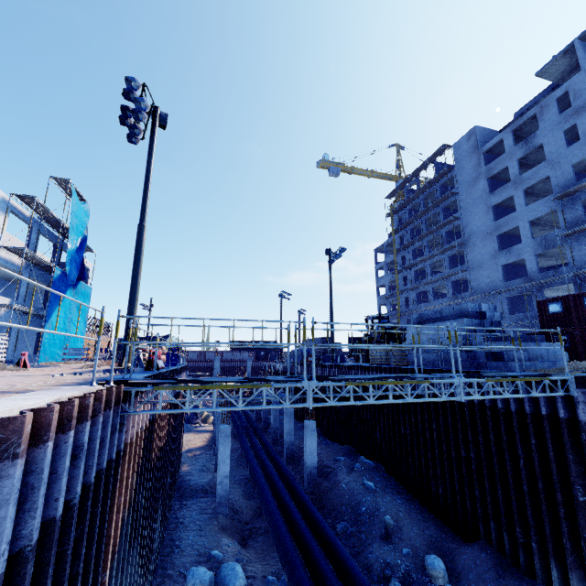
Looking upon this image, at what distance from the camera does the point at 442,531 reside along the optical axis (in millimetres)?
12289

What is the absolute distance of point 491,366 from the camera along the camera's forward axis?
11.6 metres

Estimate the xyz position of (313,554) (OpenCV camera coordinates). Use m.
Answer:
(0.70, 8.92, 10.00)

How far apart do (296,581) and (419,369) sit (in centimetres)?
1004

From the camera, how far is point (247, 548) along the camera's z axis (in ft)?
45.0

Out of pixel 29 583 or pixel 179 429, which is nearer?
pixel 29 583

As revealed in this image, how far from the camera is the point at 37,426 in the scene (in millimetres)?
2924

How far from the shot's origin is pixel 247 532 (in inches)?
590

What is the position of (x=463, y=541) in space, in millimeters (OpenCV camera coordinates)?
(6825, 9936, 11711)

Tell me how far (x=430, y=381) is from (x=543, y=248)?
114 feet

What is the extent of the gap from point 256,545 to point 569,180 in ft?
134

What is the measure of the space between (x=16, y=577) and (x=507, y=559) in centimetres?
1391

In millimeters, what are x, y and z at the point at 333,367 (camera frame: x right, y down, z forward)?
(3468, 6351, 24938)

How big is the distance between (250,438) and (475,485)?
58.9 ft

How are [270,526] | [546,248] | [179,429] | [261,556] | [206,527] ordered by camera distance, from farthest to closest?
[546,248] → [179,429] → [206,527] → [261,556] → [270,526]

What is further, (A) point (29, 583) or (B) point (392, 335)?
(B) point (392, 335)

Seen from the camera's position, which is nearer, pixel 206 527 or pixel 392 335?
pixel 206 527

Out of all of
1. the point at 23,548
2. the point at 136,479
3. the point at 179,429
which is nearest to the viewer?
the point at 23,548

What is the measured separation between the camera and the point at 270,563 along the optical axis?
11.9 metres

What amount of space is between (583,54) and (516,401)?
132ft

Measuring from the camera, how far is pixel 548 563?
8945mm

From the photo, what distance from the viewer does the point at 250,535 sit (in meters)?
14.8

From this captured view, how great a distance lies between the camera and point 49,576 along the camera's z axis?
3170 millimetres
